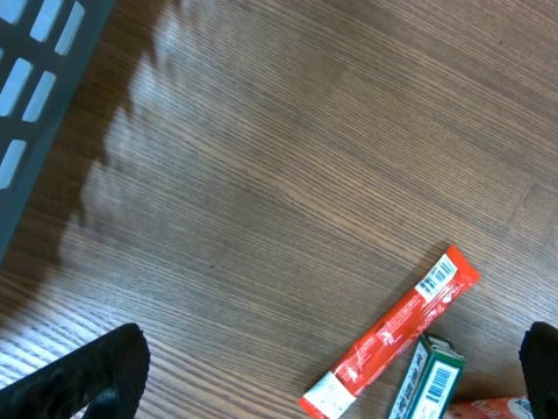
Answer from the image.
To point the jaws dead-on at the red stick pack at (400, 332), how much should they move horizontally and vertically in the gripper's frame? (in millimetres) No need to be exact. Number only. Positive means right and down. (46, 123)
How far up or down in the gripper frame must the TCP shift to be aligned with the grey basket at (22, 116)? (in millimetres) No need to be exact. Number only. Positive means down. -34
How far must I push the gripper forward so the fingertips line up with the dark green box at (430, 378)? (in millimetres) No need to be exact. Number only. 101
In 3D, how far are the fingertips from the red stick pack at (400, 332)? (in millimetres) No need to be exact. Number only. 185
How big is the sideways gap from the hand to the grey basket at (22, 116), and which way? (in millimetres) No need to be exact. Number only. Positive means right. -148
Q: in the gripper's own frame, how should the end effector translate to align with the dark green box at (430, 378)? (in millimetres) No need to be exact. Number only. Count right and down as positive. (62, 134)
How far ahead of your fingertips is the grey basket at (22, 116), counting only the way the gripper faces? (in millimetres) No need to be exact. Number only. 107
